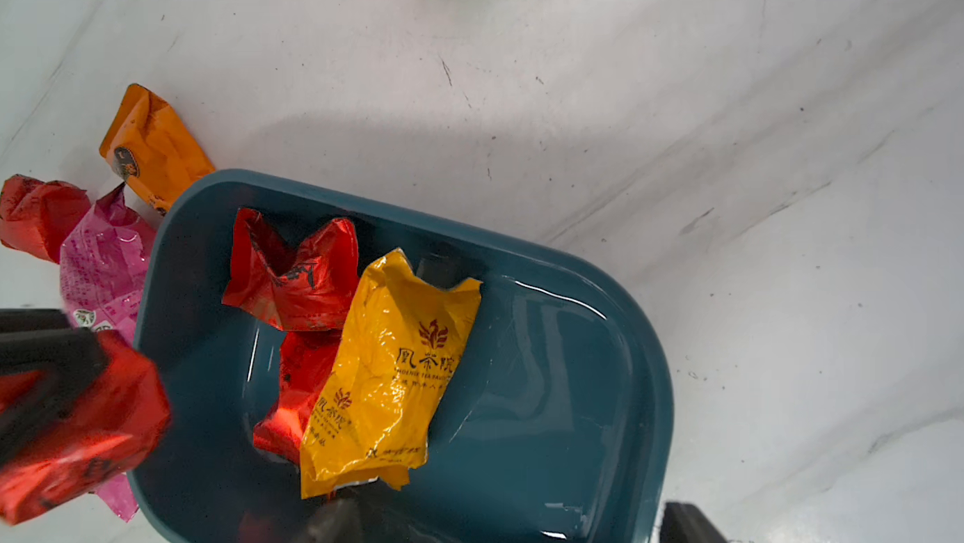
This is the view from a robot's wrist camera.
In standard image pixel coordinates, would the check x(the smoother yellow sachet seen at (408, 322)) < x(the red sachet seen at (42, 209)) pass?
no

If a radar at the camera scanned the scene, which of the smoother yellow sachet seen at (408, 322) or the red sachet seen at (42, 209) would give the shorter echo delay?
the smoother yellow sachet

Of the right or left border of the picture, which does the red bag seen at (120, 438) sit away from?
right

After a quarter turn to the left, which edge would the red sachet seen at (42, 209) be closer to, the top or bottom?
bottom

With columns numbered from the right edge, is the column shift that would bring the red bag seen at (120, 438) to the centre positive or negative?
negative

